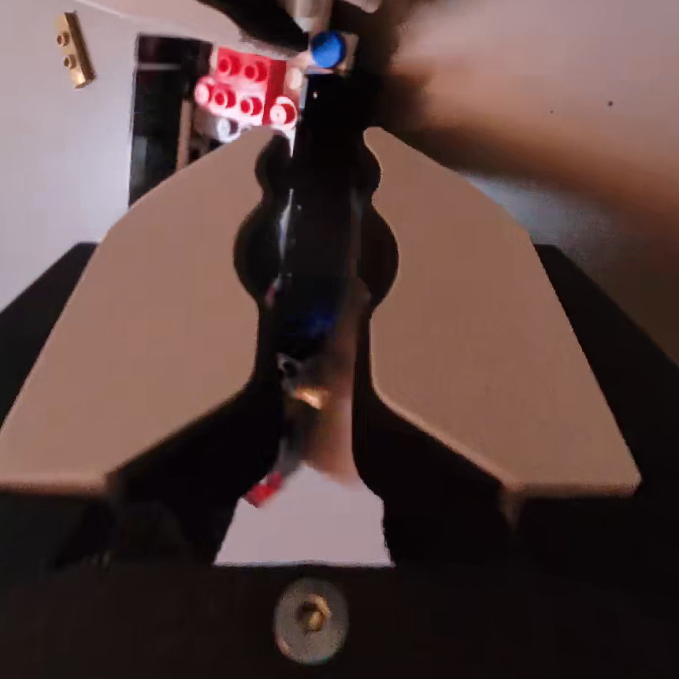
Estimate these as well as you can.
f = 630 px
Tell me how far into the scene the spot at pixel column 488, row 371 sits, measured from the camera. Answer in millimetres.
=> 78
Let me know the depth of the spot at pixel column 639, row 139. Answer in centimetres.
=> 11.3
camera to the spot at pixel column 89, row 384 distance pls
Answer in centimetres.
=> 7.5
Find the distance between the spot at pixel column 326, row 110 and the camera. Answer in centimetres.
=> 13.0
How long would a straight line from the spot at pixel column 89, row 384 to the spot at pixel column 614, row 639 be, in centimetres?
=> 5.5
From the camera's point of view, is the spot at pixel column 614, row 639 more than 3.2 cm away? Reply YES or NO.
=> YES.
